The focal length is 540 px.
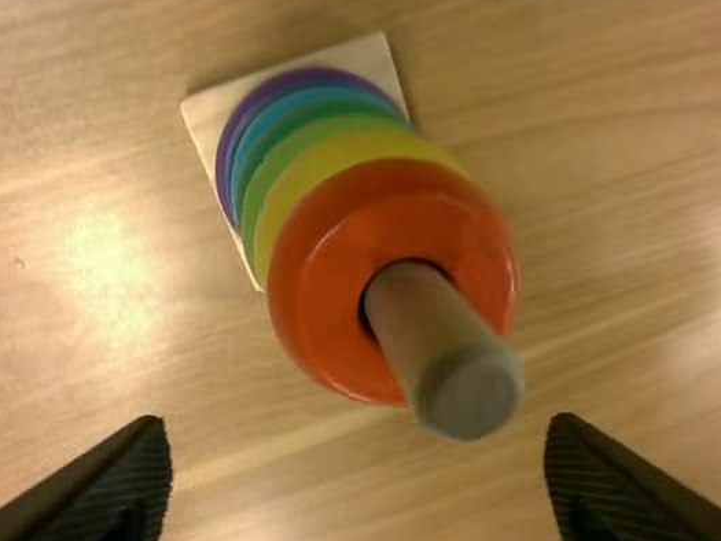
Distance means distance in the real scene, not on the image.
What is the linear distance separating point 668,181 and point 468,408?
0.266 meters

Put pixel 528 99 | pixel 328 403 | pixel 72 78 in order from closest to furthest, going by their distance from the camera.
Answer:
pixel 72 78 < pixel 528 99 < pixel 328 403

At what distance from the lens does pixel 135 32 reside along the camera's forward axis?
20.4 centimetres

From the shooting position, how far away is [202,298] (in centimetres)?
24.6

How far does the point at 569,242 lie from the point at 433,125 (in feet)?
0.316

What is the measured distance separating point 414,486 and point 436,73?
0.223 metres

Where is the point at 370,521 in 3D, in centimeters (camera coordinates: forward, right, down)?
(31.0, 0.5, 14.5)

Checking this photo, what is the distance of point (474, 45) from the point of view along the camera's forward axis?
0.233 m

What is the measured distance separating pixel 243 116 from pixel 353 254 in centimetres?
11.8

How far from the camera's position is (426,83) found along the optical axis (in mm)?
234

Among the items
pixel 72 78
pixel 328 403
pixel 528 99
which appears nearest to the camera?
pixel 72 78

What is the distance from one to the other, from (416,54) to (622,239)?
14.7 cm

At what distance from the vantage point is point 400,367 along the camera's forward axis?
6.8 cm

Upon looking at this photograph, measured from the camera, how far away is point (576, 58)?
9.59 inches

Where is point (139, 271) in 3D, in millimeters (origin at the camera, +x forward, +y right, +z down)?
(235, -98, 0)

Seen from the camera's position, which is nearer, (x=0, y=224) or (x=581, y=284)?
(x=0, y=224)

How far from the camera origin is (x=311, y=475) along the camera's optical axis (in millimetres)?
291

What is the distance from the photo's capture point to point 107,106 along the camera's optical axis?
0.211 metres

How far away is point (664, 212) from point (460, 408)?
0.269m

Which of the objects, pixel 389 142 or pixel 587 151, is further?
pixel 587 151

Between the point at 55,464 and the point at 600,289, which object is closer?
the point at 55,464

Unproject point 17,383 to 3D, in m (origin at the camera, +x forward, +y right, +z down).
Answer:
(0.241, -0.156, 0.052)

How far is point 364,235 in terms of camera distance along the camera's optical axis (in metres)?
0.085
